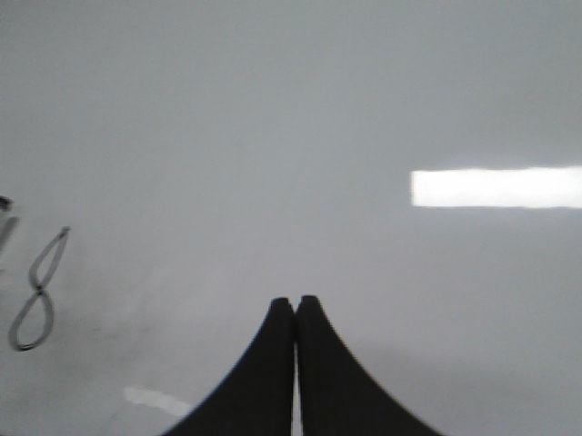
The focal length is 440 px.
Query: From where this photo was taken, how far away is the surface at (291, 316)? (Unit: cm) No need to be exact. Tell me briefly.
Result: The surface at (291, 316) sits about 10 cm away.
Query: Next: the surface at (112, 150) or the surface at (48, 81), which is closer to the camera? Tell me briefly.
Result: the surface at (112, 150)
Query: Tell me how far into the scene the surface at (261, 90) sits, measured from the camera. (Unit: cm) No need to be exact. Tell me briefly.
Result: Around 33 cm.
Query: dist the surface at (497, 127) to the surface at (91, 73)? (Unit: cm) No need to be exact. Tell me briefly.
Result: The distance is about 36 cm.
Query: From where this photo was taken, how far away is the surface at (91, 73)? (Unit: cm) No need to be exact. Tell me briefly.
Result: It's 42 cm away.
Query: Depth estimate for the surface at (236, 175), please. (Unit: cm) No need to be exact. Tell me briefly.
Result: Roughly 30 cm from the viewpoint.
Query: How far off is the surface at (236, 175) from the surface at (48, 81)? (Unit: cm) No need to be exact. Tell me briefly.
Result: Roughly 27 cm in a straight line.
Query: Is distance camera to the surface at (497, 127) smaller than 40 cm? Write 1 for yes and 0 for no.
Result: 1
